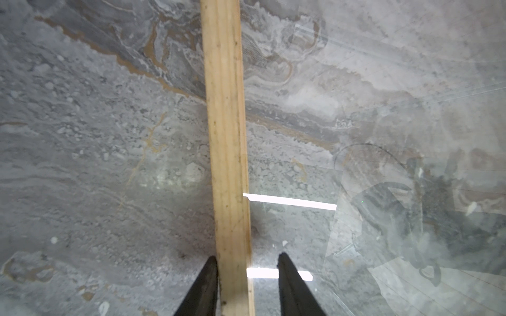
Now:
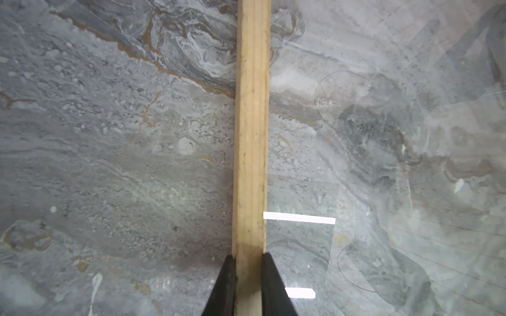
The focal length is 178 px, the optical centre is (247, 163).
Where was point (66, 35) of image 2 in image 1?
[57, 46]
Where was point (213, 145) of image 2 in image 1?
hidden
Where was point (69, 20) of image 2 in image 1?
[59, 28]
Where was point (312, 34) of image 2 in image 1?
[335, 45]
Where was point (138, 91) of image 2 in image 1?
[142, 112]
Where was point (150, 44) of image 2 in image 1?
[154, 58]
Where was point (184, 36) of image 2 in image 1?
[192, 48]
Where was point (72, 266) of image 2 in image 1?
[77, 295]
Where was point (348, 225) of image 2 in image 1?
[357, 249]
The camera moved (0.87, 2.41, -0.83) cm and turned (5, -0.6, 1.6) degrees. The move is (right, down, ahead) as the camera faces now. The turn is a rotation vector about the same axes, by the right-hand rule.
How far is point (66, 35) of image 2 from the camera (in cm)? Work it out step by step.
In image 1: (57, 46)
Lens distortion: small, but non-square pixels can throw off triangulation
Estimated depth ≈ 9.7 cm
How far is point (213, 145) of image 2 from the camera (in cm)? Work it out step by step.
In image 1: hidden, so can't triangulate
Estimated depth ≈ 11.1 cm
